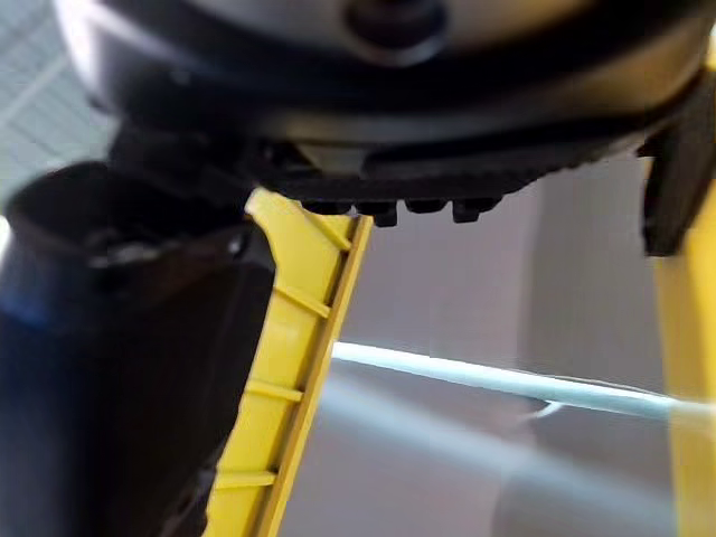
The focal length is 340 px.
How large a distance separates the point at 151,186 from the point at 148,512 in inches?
2.18

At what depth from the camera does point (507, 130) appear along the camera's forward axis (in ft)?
0.169

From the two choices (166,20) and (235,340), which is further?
(235,340)

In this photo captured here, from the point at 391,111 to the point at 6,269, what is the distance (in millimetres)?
53

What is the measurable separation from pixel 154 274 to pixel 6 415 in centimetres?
2.6

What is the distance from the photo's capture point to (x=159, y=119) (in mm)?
50

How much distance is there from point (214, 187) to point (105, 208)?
16 mm

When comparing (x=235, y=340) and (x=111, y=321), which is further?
(x=235, y=340)

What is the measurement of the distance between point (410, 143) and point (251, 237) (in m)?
0.033

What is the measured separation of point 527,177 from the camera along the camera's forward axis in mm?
66

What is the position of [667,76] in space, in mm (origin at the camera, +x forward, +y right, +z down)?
(47, 42, -28)

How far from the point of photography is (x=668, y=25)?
4.2 cm

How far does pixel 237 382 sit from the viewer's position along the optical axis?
72 mm

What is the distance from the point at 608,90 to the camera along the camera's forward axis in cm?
4.7

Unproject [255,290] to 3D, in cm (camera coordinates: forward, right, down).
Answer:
(6.6, -2.2, 0.3)

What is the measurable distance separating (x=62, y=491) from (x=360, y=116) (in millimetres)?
67

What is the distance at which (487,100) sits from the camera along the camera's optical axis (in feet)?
0.155

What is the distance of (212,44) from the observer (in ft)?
0.136

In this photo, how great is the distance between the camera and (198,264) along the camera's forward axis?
5.3 cm

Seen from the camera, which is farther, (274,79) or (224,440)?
(224,440)

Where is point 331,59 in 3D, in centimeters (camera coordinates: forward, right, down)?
(4.3, -0.4, -2.7)
